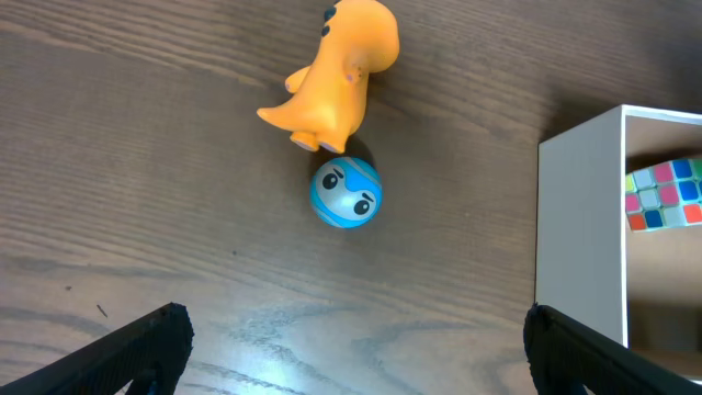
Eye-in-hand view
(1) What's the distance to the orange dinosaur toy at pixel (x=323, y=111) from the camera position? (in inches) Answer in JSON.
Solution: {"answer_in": 11}
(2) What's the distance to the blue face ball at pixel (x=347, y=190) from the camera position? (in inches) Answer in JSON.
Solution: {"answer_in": 10}
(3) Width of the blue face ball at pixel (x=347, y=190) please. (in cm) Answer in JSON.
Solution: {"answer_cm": 5}
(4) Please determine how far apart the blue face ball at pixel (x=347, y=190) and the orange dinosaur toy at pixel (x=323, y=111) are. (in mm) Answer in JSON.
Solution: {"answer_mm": 65}
